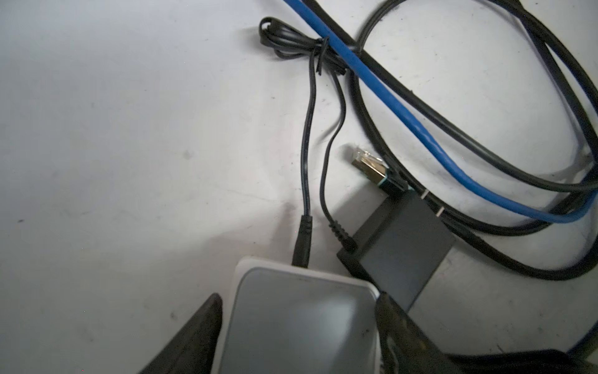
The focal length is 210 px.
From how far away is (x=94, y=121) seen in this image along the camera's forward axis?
0.098 metres

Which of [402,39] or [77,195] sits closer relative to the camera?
[77,195]

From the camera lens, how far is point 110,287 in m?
0.088

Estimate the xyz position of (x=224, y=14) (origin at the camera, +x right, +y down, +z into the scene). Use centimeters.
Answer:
(-4.3, -9.2, 12.3)

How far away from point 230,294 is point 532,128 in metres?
0.243

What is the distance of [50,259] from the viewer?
0.279 ft

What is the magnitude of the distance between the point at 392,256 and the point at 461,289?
7.0cm

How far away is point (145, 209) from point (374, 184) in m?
0.118

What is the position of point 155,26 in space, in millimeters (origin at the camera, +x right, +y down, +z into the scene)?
(-76, -78, 113)

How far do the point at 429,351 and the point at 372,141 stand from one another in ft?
0.317

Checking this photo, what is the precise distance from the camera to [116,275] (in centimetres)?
8.9

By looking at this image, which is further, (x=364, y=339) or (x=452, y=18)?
(x=452, y=18)

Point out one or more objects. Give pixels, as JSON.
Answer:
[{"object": "white switch", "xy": [297, 333]}]

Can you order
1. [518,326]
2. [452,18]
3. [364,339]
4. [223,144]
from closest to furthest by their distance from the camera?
[364,339] → [223,144] → [518,326] → [452,18]

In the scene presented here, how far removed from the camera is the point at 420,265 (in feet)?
0.312

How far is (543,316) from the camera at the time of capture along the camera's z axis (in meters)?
0.134

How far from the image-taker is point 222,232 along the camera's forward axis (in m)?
0.101

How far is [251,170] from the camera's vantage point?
0.357ft
